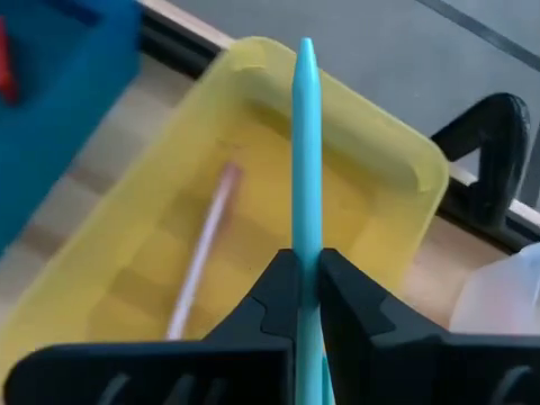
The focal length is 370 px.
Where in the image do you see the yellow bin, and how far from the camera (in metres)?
[381,134], 0.201 metres

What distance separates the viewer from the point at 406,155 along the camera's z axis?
0.20m

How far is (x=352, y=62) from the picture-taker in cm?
133.1

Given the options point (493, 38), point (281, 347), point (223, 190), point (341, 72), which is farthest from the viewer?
point (493, 38)

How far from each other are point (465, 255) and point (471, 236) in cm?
1.5

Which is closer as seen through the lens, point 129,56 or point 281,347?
point 281,347

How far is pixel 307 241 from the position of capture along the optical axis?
0.10 meters

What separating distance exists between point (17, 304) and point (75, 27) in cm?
17.4

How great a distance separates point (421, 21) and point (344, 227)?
153.6 cm

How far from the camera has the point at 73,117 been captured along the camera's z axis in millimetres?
188

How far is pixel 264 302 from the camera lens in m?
0.07

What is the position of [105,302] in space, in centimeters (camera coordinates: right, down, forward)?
(-9.0, 5.4, 20.0)

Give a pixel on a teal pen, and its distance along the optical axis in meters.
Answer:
[305,146], 0.102 meters

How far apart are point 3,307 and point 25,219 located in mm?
46

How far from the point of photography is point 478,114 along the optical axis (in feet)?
0.78

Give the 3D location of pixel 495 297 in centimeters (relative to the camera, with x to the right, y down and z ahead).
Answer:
(13.9, 5.9, 22.1)

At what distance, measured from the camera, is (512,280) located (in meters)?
0.21

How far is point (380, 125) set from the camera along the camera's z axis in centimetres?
19.7
